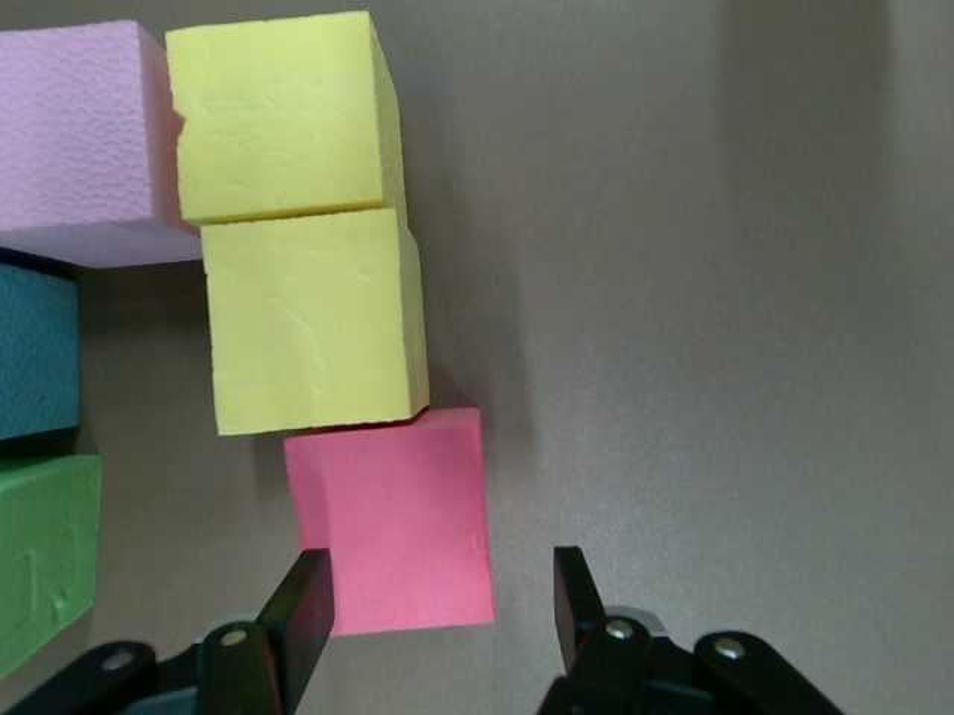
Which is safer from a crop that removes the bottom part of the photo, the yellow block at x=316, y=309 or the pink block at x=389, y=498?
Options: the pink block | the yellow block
the yellow block
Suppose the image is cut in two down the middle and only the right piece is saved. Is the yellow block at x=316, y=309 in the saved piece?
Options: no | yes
no
